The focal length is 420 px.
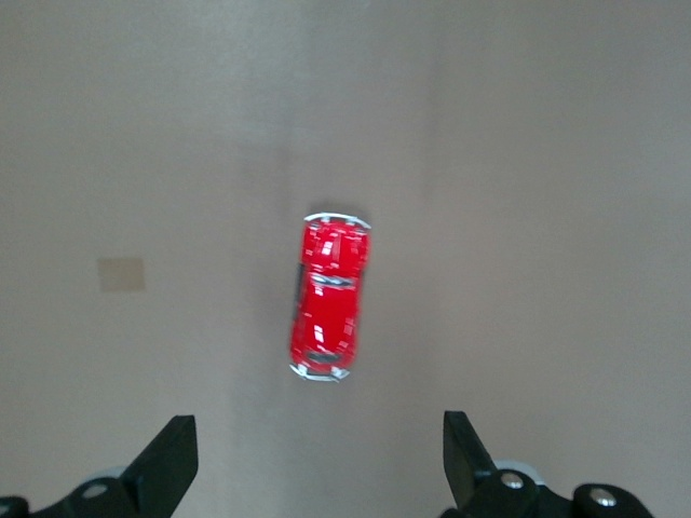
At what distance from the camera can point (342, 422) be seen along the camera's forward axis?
311 mm

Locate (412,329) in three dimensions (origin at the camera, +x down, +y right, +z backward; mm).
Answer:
(49, 47, -310)

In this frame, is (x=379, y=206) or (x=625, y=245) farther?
(x=625, y=245)

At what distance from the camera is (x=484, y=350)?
0.32 m

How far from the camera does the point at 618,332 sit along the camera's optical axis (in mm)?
327

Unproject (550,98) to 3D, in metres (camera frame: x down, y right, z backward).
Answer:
(-0.118, 0.143, -0.296)

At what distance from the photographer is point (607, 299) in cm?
32.2

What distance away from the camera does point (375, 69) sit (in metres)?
0.28

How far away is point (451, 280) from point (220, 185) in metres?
0.18

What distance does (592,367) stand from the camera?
32.9cm

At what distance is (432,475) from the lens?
0.33 meters

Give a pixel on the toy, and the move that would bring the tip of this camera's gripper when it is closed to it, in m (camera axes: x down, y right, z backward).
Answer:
(329,298), offset (-0.040, -0.002, -0.105)

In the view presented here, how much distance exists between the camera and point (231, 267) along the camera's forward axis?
0.945 feet

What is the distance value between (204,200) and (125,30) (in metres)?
0.11

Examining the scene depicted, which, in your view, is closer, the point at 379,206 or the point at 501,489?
the point at 501,489

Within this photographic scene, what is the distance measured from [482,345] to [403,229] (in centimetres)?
10.9

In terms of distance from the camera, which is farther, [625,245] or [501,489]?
[625,245]

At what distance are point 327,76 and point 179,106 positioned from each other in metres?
0.10
